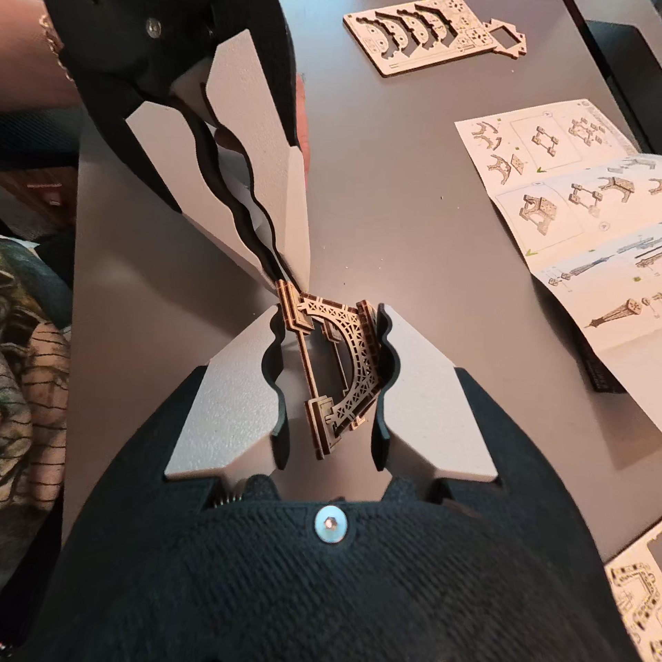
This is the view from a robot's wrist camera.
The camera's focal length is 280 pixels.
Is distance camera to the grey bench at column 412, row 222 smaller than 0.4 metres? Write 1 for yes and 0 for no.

1

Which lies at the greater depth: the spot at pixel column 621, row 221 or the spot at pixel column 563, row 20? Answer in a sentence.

The spot at pixel column 563, row 20 is farther.

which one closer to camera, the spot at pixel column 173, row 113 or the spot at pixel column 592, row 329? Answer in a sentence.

Pretty sure it's the spot at pixel column 173, row 113.

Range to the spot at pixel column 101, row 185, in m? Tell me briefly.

Around 0.211 metres.

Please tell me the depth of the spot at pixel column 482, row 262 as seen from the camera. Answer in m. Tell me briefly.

0.250 metres or so.

